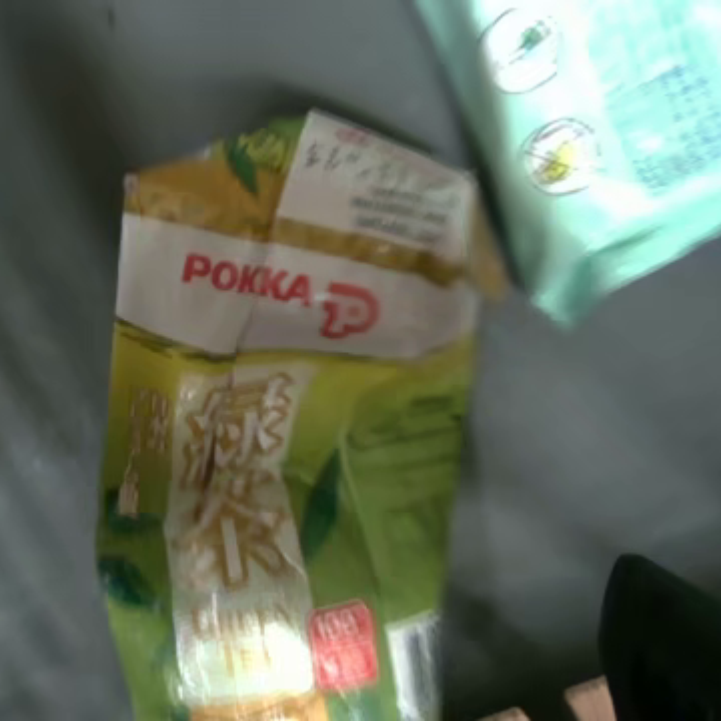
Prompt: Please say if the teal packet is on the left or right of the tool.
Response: right

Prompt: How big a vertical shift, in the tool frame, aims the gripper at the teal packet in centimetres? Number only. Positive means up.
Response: +6.2

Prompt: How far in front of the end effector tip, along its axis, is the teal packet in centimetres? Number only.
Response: 4.5

